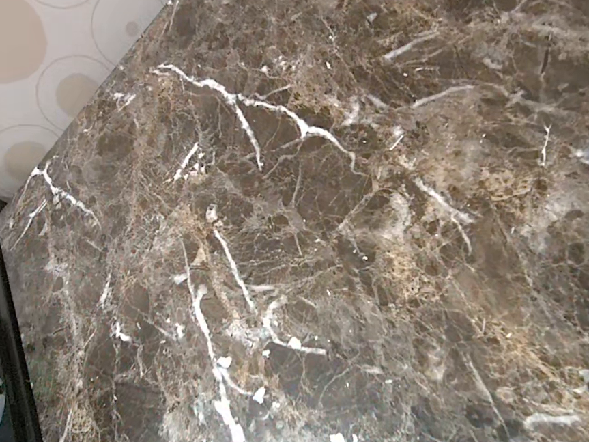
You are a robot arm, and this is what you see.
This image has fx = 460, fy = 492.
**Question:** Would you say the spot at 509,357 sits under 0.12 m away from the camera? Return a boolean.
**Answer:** false

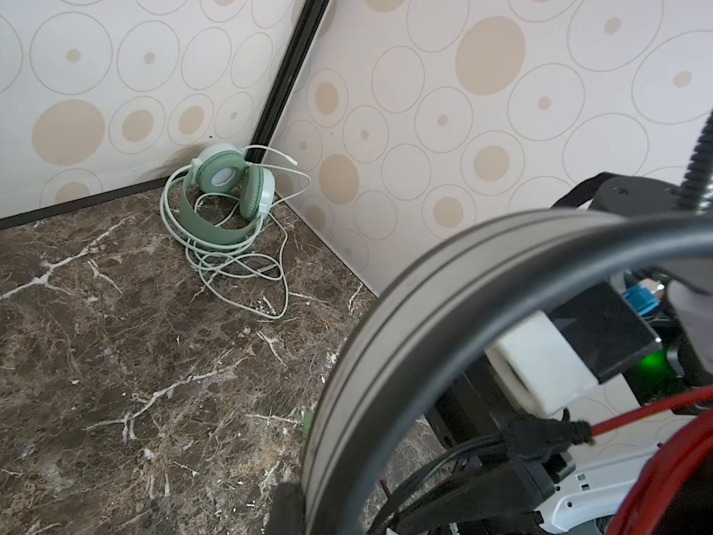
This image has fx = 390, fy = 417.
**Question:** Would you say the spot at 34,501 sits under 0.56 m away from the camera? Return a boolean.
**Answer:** true

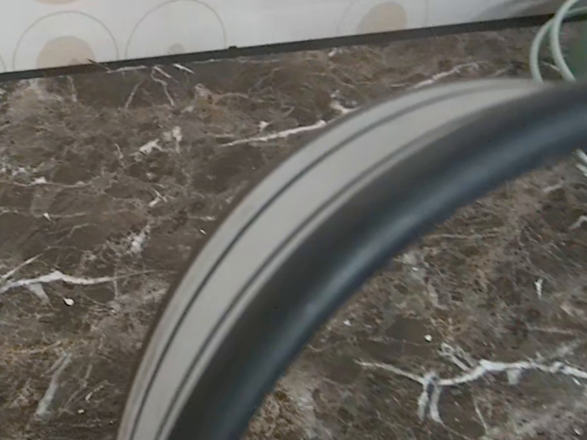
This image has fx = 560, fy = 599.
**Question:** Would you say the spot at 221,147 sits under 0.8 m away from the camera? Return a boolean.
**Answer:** true

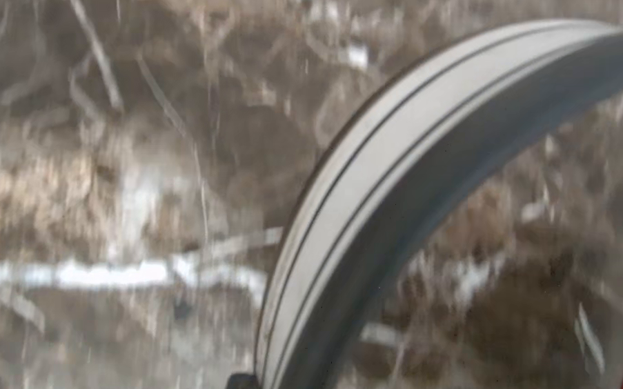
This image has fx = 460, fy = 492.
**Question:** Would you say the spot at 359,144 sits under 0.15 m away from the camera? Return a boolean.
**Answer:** true

